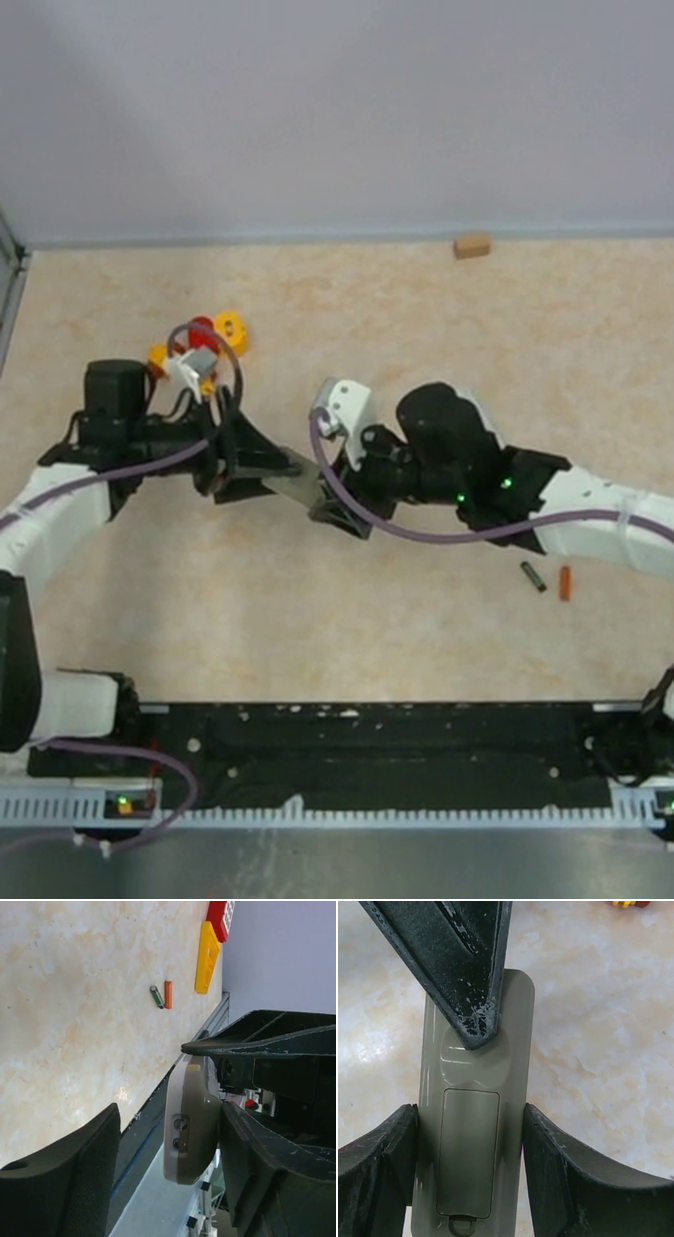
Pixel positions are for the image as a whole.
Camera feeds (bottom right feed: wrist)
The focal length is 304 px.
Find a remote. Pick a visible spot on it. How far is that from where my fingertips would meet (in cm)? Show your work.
Where the fingertips would meet: at (469, 1113), depth ~ 14.9 cm
Remote: at (471, 1140), depth ~ 12.6 cm
Ahead = object depth - fingertip depth = 12.6 - 14.9 = -2.3 cm
Right of the fingertips ~ 0.1 cm
Down from the fingertips ~ 0.8 cm
Total distance = sqrt(ahead**2 + right**2 + down**2) = sqrt((-2.3)**2 + 0.1**2 + 0.8**2) = 2.4 cm
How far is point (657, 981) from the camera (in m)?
0.32
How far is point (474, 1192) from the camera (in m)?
0.13
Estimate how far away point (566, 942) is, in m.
0.33
